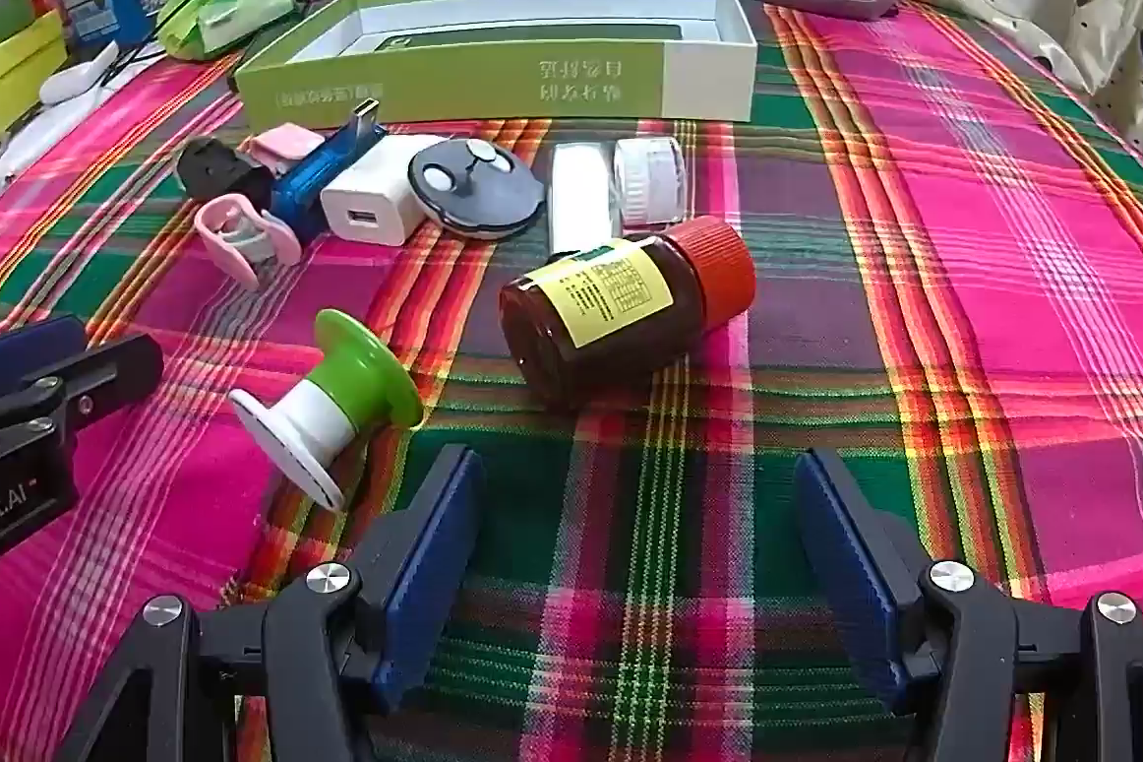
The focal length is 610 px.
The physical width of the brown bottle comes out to twenty-nine millimetres.
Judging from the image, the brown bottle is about sixty millimetres long.
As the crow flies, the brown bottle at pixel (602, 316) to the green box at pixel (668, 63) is one hundred forty-six millimetres.
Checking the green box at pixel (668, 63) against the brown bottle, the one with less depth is the brown bottle.
